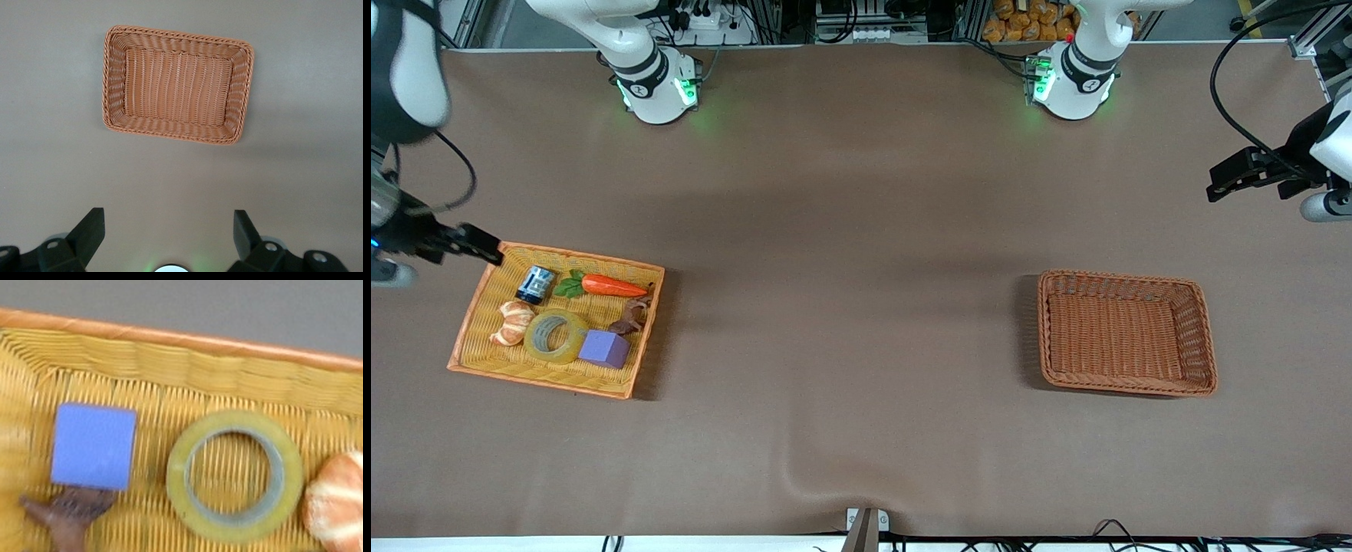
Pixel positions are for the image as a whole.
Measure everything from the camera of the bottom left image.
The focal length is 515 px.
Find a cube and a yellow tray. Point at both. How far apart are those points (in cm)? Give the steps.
Cube: pixel (94, 446), depth ~ 39.3 cm
Yellow tray: pixel (215, 346), depth ~ 38.1 cm
Difference in the image plane ~ 11.7 cm
Depth difference = 39.3 - 38.1 = 1.2 cm
Total distance = sqrt(difference in the image plane**2 + depth difference**2) = sqrt(11.7**2 + 1.2**2) = 11.8 cm
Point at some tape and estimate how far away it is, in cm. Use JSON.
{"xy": [233, 477], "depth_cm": 46.0}
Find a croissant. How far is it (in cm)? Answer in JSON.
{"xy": [351, 503], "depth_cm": 42.8}
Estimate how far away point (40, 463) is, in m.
0.450
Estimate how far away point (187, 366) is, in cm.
41.0
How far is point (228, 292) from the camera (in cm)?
44.5
